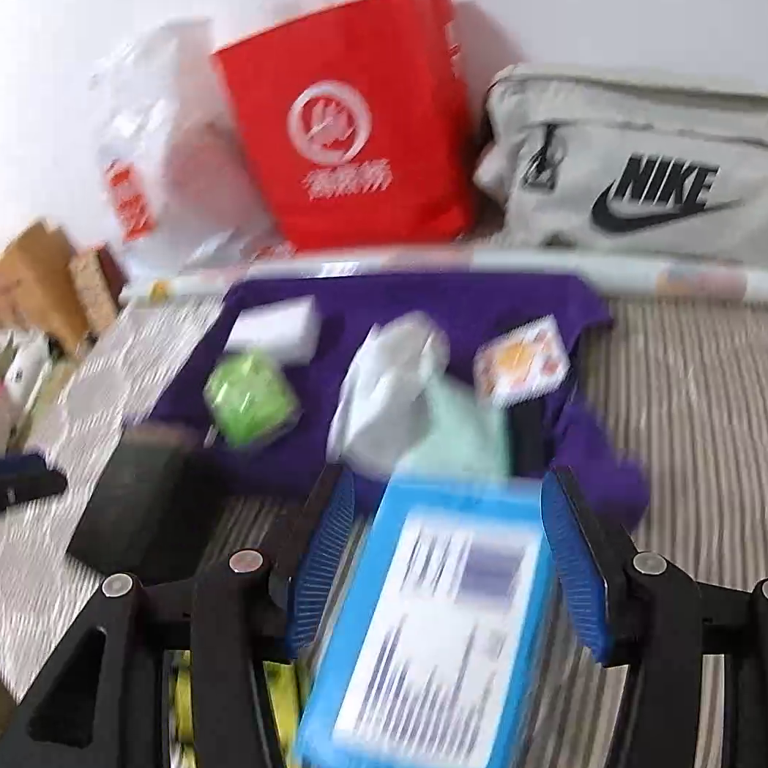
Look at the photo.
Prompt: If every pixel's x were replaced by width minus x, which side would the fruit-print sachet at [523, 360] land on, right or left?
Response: Left.

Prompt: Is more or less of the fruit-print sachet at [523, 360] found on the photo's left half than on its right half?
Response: Less.

